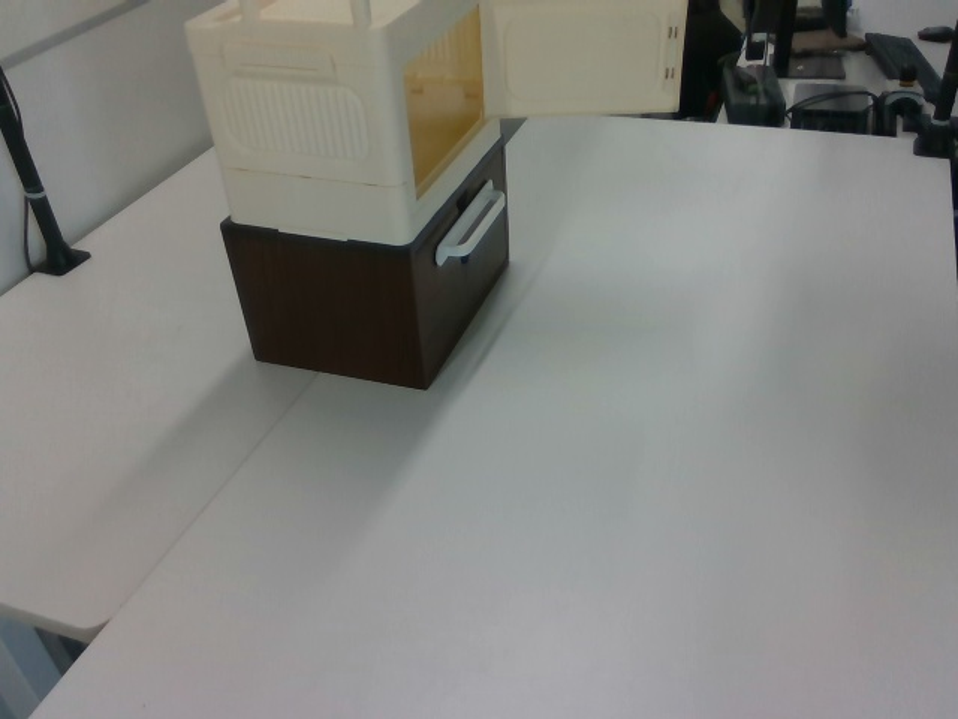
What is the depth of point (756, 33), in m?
1.122
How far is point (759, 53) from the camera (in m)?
1.136
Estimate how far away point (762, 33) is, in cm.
112.2
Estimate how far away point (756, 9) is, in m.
1.073
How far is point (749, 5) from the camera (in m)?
1.101
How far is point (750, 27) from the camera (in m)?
1.119
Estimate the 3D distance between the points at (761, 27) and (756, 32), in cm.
1.9
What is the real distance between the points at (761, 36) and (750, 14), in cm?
3.2
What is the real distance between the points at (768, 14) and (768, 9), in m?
0.007
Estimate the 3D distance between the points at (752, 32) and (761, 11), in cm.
5.8
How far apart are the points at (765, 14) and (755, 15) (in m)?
0.012
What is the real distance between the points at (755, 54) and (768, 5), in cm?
8.4
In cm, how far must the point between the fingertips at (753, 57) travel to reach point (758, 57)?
0.9
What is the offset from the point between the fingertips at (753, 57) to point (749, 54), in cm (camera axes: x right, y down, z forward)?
-0.8, -0.1, -0.9
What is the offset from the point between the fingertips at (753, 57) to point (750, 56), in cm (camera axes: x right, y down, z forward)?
-0.8, 0.3, -1.4
